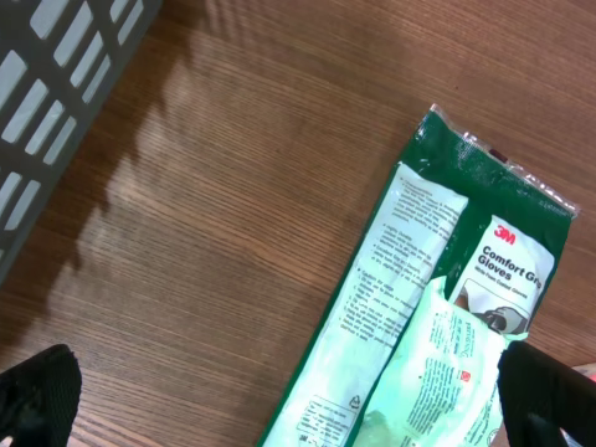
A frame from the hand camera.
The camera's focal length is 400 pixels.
- Quick one: depth of the point at (284, 107)?
- 272 millimeters.
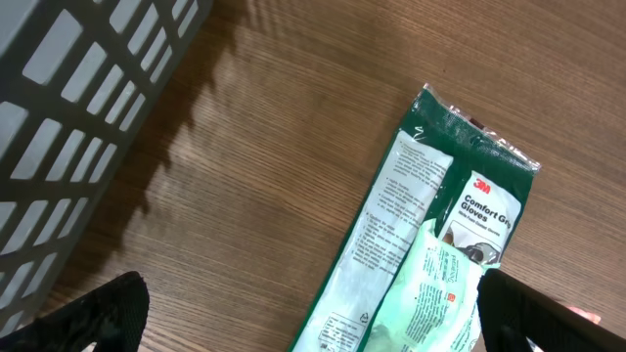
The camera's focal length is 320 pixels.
- Quick one: depth of the point at (380, 61)?
- 284 millimeters.
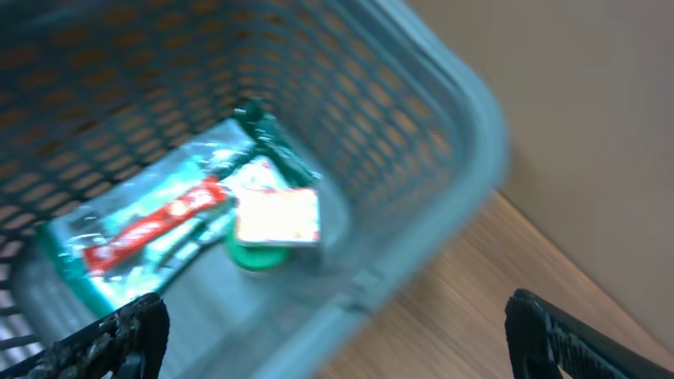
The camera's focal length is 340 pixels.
- Quick one: depth of the point at (413, 242)?
- 195 millimeters.
